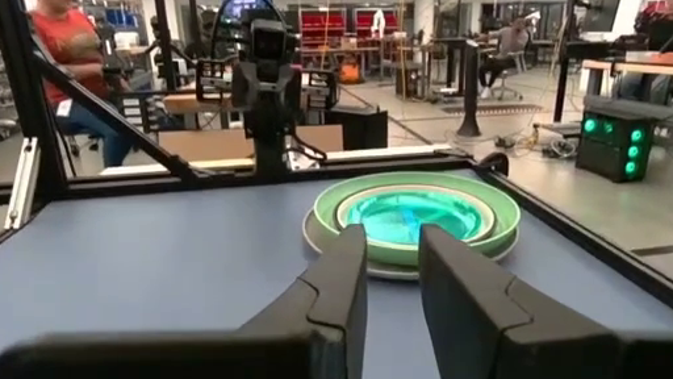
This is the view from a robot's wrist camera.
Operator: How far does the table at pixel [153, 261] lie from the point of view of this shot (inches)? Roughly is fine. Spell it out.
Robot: twenty inches
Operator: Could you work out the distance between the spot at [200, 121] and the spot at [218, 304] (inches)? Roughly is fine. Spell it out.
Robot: seventy-six inches
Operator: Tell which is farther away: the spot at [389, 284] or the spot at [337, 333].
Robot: the spot at [389, 284]
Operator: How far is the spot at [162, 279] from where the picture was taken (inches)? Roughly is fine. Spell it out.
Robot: eighteen inches
